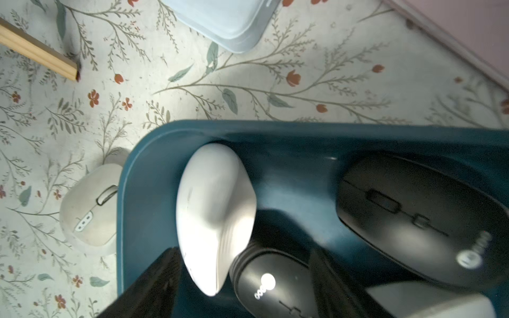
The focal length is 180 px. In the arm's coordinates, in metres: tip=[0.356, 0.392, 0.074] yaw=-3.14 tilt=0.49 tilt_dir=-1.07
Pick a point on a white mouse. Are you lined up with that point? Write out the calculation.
White mouse: at (216, 197)
Spot straight below the gripper: (264, 217)
Error right in the picture ≈ -0.024 m
Error up in the picture ≈ 0.026 m
Picture right, in the arm's axes = (cos(yaw), sin(yaw)) = (cos(-3.14), sin(-3.14)) = (-1.000, -0.002)
Picture up, in the arm's axes = (-sin(yaw), cos(yaw)) = (0.002, -1.000)
Move = error right × picture right + error up × picture up = -0.024 × (-1.000, -0.002) + 0.026 × (0.002, -1.000) = (0.024, -0.026) m
New position = tip + move = (0.356, 0.392) + (0.024, -0.026) = (0.380, 0.366) m
Length of the move = √(0.024² + (-0.026)²) = 0.035 m
Lined up (within 0.02 m)? 0.035 ≥ 0.02, so no
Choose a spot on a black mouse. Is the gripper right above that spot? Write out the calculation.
Black mouse: at (432, 222)
Spot straight below the gripper: (264, 217)
Error right in the picture ≈ 0.100 m
Error up in the picture ≈ 0.016 m (measured parallel to the ground, though from here the point appears below the landing spot)
Picture right, in the arm's axes = (cos(yaw), sin(yaw)) = (cos(-3.14), sin(-3.14)) = (-1.000, -0.002)
Picture up, in the arm's axes = (-sin(yaw), cos(yaw)) = (0.002, -1.000)
Move = error right × picture right + error up × picture up = 0.100 × (-1.000, -0.002) + 0.016 × (0.002, -1.000) = (-0.100, -0.016) m
New position = tip + move = (0.356, 0.392) + (-0.100, -0.016) = (0.256, 0.376) m
Length of the move = √((-0.100)² + (-0.016)²) = 0.101 m
Lined up (within 0.02 m)? 0.101 ≥ 0.02, so no
